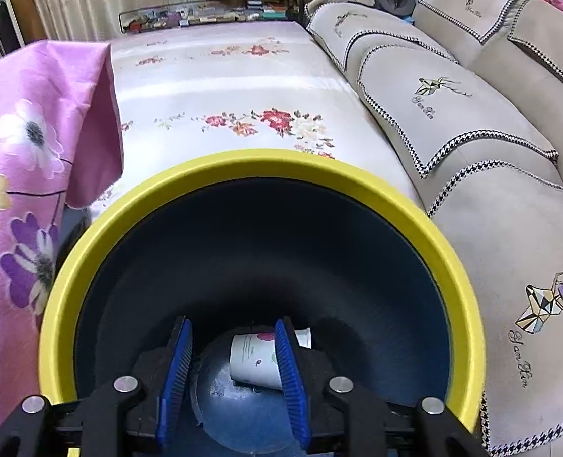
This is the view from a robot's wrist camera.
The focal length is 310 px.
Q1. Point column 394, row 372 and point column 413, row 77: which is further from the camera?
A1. Point column 413, row 77 is farther.

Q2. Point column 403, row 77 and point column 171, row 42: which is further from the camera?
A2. Point column 171, row 42 is farther.

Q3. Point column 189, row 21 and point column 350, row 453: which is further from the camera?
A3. Point column 189, row 21 is farther.

